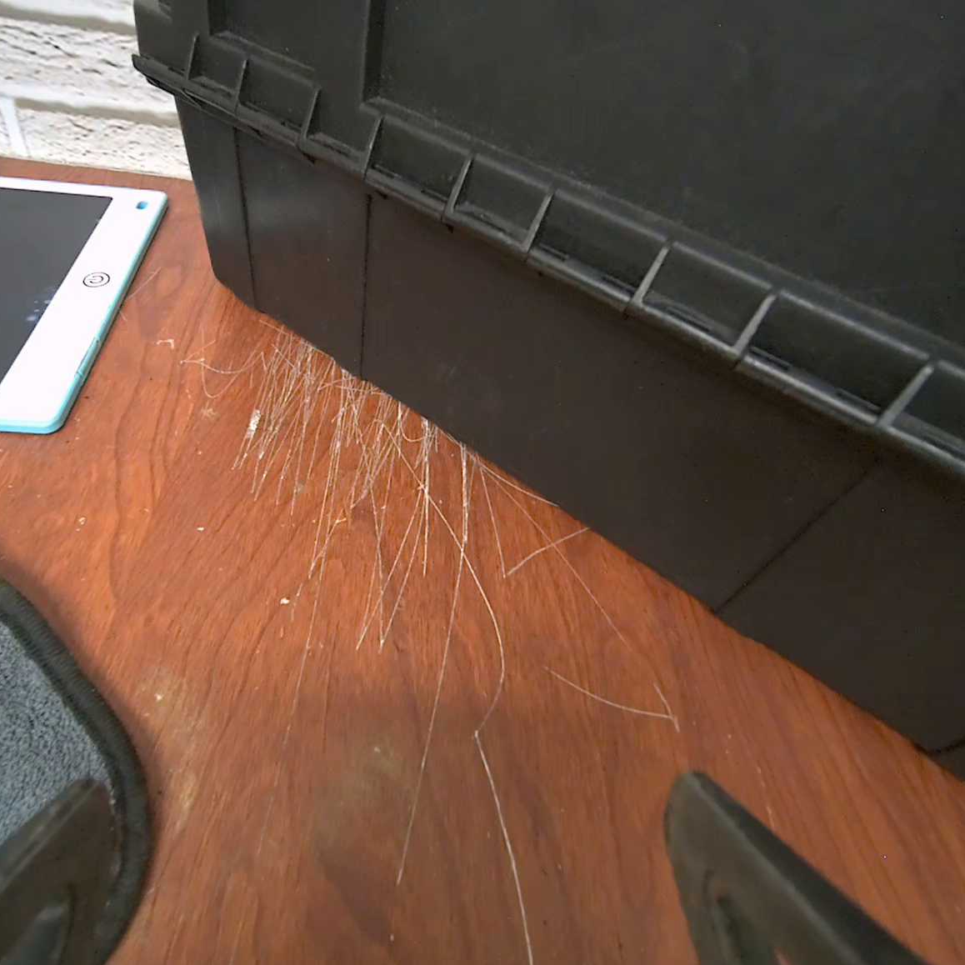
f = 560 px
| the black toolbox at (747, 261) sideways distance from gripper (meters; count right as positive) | 0.08 |
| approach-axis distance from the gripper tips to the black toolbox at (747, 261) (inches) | 3 |
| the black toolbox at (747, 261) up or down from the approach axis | up |
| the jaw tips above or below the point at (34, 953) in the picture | above |
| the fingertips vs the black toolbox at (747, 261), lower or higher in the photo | lower |
